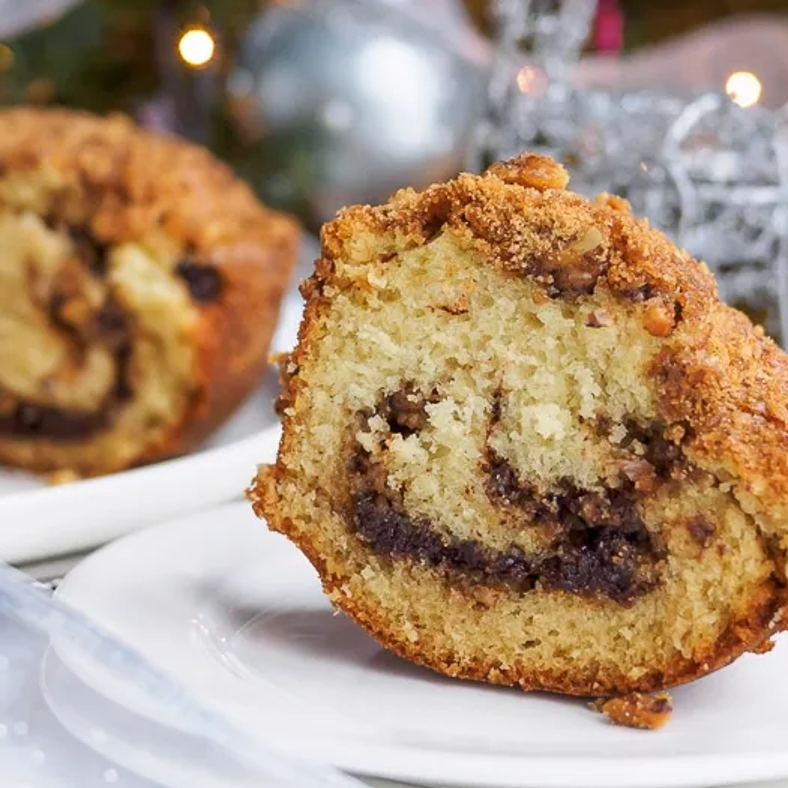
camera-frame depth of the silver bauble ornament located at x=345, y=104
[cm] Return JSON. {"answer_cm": 66.7}
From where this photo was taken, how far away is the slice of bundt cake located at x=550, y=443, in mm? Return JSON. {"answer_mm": 413}
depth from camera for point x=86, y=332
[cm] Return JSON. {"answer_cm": 54.6}
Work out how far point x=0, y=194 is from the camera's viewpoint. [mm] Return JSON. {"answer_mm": 550}
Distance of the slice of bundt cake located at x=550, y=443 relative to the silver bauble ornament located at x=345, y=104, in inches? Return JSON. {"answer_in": 10.6}
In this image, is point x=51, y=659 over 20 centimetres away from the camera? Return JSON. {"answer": true}
